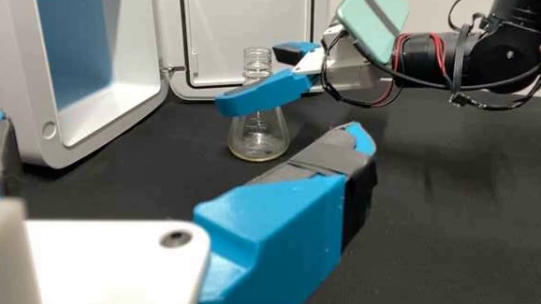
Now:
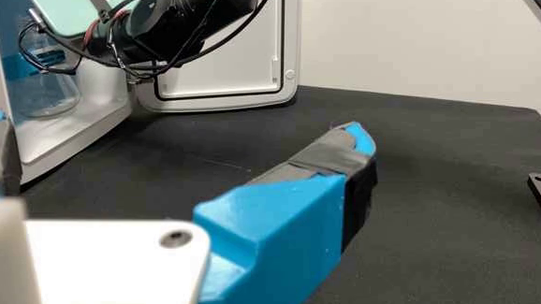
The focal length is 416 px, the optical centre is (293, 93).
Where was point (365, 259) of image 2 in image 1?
[402, 246]
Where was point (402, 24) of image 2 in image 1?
[432, 13]
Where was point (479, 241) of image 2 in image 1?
[518, 231]
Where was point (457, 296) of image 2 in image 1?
[497, 285]
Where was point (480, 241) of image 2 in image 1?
[519, 231]
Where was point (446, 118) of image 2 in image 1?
[478, 108]
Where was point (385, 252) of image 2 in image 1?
[421, 239]
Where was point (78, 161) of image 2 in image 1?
[116, 146]
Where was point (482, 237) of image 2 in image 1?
[520, 227]
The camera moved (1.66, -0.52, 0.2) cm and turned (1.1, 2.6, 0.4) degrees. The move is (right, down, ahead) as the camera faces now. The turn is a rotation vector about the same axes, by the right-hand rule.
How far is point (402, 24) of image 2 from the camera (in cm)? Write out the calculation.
In image 1: (432, 13)
Lens distortion: small
Without the rotation = (432, 13) rotated by (-1.1, -2.6, -0.4) degrees = (410, 21)
Shift in x = 410 − 402 = 8 px, too small to triangulate
Depth ≈ 79.9 cm
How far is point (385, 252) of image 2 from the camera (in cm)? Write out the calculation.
In image 1: (421, 239)
Lens distortion: small
Without the rotation = (421, 239) rotated by (-1.1, -2.6, -0.4) degrees = (402, 245)
Shift in x = 402 − 385 = 17 px
Pixels from centre = 402 − 293 = 109 px
Depth = (focal length × move right − pixels from centre × move ahead) ÷ shift = (416 × 1.66 − 109 × 0.2) ÷ 17 = (690.56 − 21.8) ÷ 17 = 668.76 ÷ 17 = 39.3 cm
